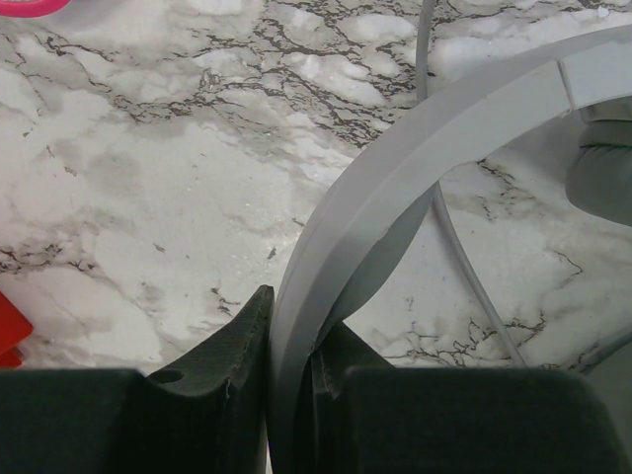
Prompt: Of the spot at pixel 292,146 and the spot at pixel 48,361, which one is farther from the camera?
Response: the spot at pixel 48,361

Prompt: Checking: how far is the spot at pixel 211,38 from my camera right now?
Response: 6.6 inches

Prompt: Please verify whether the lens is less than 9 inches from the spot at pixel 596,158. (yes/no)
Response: yes

